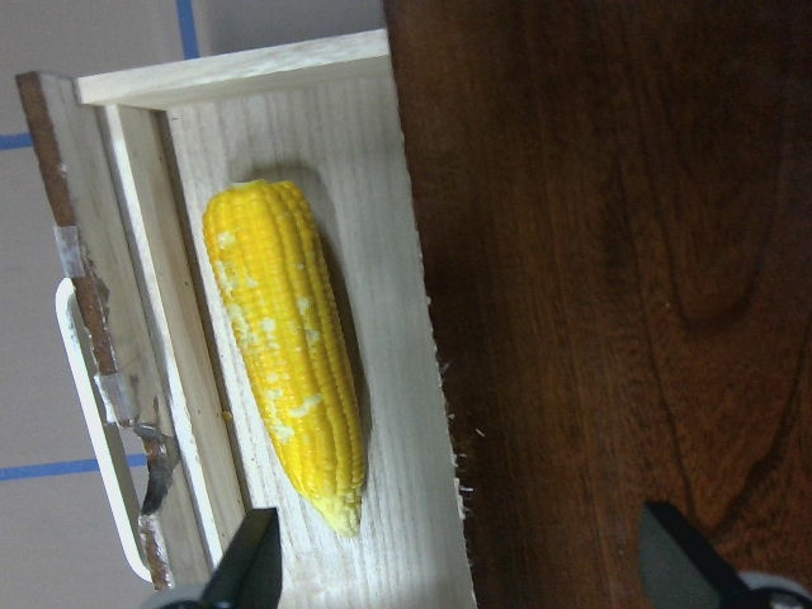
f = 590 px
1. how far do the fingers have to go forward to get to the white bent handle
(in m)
0.126 metres
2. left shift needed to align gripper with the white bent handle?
Yes
